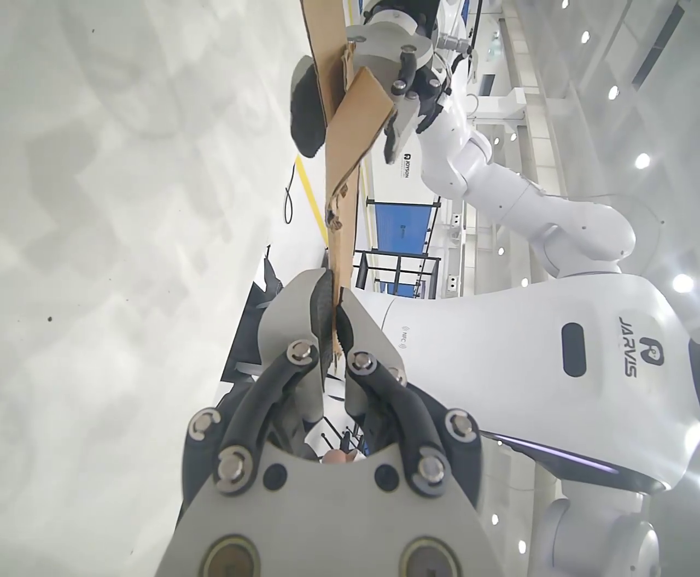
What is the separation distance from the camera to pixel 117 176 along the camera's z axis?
187 millimetres

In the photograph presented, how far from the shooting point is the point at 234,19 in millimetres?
273

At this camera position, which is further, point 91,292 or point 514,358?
point 514,358

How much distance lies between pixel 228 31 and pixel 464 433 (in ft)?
1.352

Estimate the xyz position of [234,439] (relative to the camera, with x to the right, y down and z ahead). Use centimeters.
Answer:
(-2.5, 3.6, 6.4)

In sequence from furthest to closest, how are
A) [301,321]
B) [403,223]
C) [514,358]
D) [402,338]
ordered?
[403,223] → [402,338] → [514,358] → [301,321]

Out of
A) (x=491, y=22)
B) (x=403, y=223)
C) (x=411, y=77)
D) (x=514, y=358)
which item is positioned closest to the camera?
(x=411, y=77)

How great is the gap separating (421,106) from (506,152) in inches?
251.73

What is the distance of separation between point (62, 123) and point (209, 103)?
0.155m

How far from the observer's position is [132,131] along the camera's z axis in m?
0.191

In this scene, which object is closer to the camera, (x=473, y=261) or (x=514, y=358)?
(x=514, y=358)

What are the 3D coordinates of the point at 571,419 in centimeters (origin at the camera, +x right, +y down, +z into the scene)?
(28.3, 15.1, 29.3)

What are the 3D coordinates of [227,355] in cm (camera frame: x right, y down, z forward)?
(-14.8, 8.6, 35.9)

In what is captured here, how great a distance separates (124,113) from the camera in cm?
18.3

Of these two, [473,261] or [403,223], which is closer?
[403,223]

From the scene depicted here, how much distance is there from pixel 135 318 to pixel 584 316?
0.502 meters

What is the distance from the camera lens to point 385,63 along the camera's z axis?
174 millimetres

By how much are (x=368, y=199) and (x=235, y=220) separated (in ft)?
12.985

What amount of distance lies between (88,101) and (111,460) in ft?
0.899

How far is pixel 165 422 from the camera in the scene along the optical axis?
0.262 meters

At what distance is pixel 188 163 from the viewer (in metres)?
0.251

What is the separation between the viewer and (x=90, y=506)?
0.610 feet

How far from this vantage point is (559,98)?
423.0 centimetres
